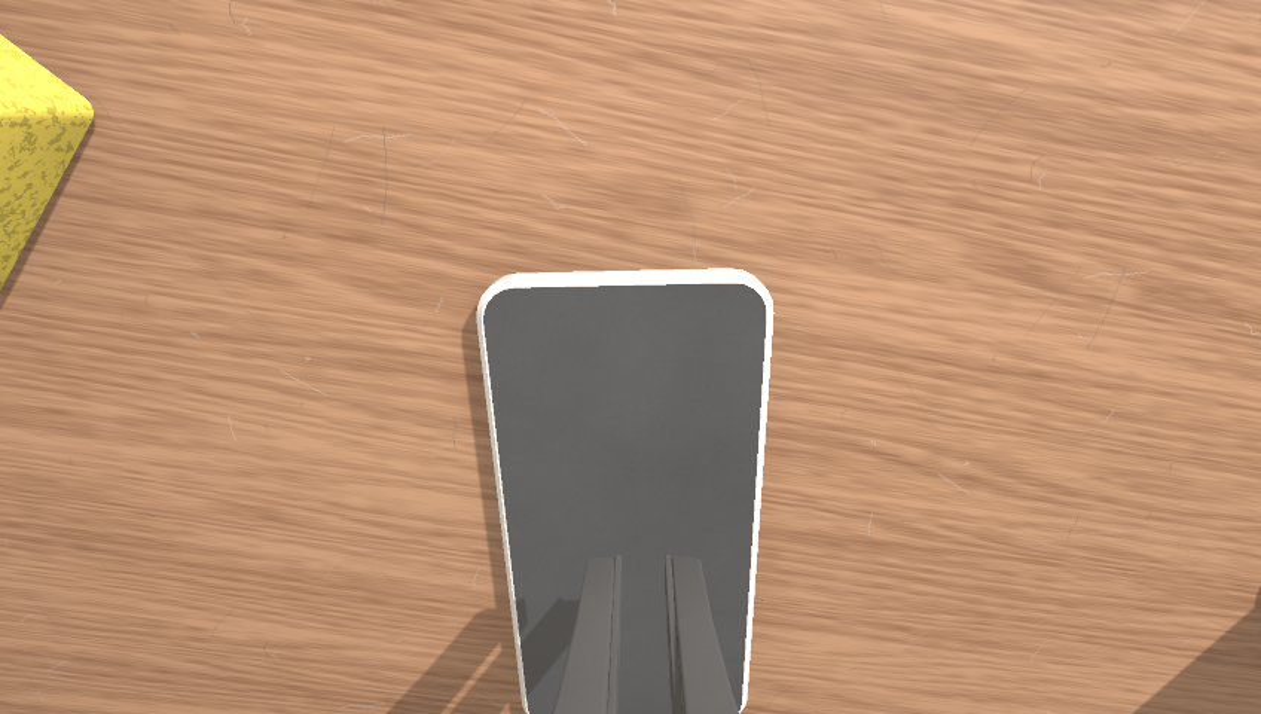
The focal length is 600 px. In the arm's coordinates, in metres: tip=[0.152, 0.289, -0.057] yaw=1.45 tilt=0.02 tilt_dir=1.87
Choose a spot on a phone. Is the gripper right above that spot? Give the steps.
Phone: at (626, 457)
Spot straight below the gripper: (640, 493)
Offset right in the image ≈ -0.003 m
Offset up in the image ≈ 0.012 m
Image right, in the arm's axes = (cos(yaw), sin(yaw)) = (cos(1.45), sin(1.45)) = (0.121, 0.993)
Image up, in the arm's axes = (-sin(yaw), cos(yaw)) = (-0.993, 0.121)
Move = offset right × image right + offset up × image up = -0.003 × (0.121, 0.993) + 0.012 × (-0.993, 0.121) = (-0.012, -0.002) m
Target = tip + move = (0.152, 0.289) + (-0.012, -0.002) = (0.140, 0.287) m
Length of the move = √((-0.012)² + (-0.002)²) = 0.012 m
Lined up (within 0.02 m)? 0.012 < 0.02, so yes
